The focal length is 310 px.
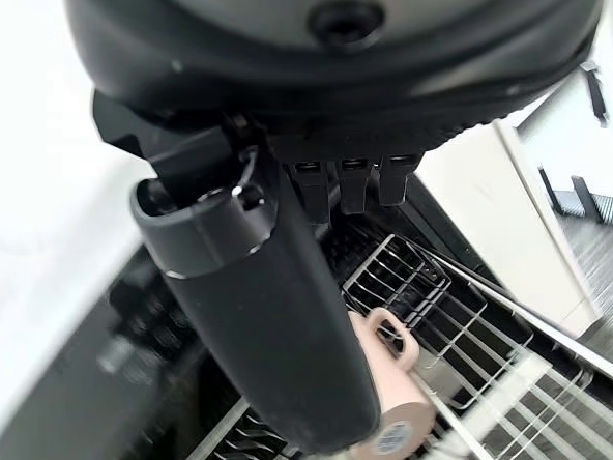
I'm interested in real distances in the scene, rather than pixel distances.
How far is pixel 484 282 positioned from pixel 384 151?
24.8 centimetres

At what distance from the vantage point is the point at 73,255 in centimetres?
24.6

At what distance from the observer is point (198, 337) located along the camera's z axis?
0.297 m

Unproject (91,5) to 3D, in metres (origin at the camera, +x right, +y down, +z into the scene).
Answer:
(-0.029, -0.031, 0.043)

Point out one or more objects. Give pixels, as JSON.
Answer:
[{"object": "mug", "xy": [393, 409]}]

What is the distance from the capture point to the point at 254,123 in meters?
0.056

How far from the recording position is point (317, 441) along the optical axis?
0.081m

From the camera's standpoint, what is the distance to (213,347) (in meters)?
0.065

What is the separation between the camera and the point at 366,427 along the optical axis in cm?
8.0

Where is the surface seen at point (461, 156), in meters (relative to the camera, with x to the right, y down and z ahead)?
(0.154, -0.072, 0.309)

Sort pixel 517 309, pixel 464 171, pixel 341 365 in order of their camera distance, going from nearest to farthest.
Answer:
pixel 341 365
pixel 517 309
pixel 464 171

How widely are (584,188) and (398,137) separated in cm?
85.7

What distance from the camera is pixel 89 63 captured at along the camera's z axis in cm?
5.0

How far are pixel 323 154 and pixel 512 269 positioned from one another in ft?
1.378

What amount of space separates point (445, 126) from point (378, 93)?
21 millimetres

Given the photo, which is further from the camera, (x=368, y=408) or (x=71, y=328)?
(x=71, y=328)

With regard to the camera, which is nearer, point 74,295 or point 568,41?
point 568,41

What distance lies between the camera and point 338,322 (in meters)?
0.067
